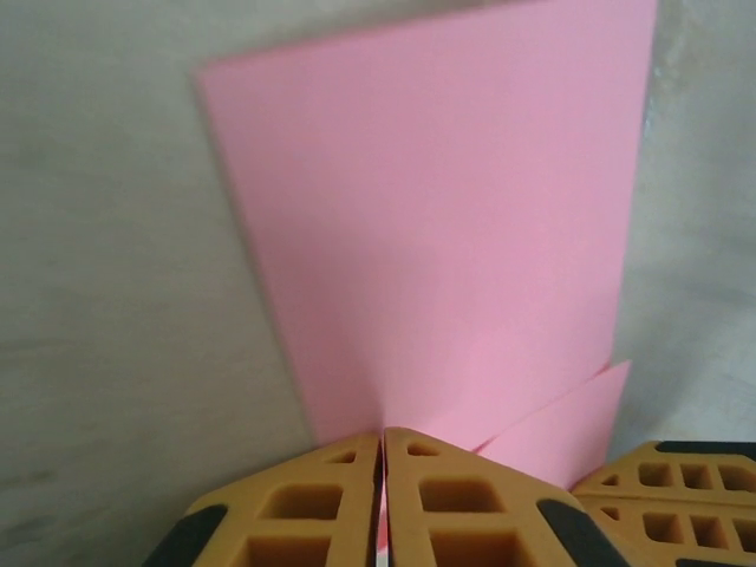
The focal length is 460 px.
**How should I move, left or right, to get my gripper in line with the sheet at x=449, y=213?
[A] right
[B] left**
[A] right

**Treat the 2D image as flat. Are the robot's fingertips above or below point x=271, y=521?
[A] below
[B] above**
[B] above

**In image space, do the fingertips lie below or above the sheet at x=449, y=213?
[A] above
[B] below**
[B] below

